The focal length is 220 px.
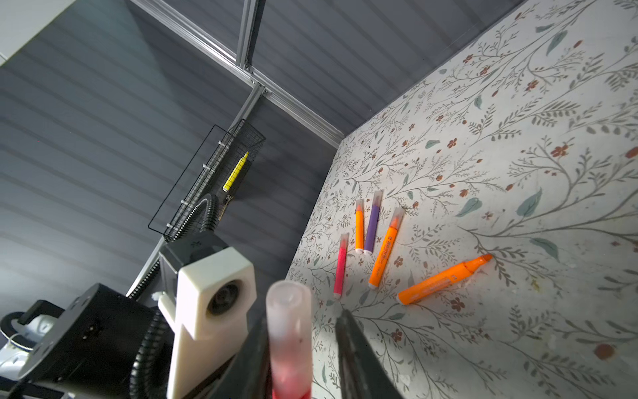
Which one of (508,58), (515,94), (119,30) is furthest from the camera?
(119,30)

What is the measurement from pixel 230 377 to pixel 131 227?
756 millimetres

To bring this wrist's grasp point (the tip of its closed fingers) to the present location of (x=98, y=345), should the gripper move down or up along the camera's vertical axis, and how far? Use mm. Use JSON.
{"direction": "down", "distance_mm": 41}

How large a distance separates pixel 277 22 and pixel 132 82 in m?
0.485

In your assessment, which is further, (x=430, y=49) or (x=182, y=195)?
(x=182, y=195)

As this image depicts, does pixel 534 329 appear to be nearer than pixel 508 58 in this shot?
Yes

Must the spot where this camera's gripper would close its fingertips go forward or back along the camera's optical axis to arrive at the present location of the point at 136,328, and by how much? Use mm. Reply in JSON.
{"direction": "forward", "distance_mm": 68}

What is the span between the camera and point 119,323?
0.156m

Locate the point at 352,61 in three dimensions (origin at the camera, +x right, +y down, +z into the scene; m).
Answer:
(0.130, -0.359, 0.640)

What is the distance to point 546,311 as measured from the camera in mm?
184

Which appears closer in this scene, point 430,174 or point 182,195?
point 430,174

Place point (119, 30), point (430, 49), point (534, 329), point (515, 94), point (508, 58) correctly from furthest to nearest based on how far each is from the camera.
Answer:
point (119, 30) > point (430, 49) > point (508, 58) > point (515, 94) > point (534, 329)

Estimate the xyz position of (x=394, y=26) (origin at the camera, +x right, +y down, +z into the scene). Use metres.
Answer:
(0.204, -0.368, 0.520)

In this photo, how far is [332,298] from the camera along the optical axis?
0.452m

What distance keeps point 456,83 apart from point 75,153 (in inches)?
37.54

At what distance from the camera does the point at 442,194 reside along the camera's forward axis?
334mm

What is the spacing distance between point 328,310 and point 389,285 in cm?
15.9

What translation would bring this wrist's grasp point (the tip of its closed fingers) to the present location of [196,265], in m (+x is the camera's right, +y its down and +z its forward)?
(-0.053, -0.018, 0.015)

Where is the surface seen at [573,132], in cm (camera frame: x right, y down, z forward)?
(27.0, -5.9, 22.7)

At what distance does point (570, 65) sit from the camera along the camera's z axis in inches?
10.23

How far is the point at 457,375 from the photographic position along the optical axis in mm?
217

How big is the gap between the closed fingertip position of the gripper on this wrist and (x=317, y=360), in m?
0.384

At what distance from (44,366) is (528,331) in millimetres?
342

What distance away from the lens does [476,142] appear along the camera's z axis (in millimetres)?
323

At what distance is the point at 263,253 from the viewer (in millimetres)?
767

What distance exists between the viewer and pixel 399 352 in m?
0.277

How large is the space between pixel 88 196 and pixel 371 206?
0.755m
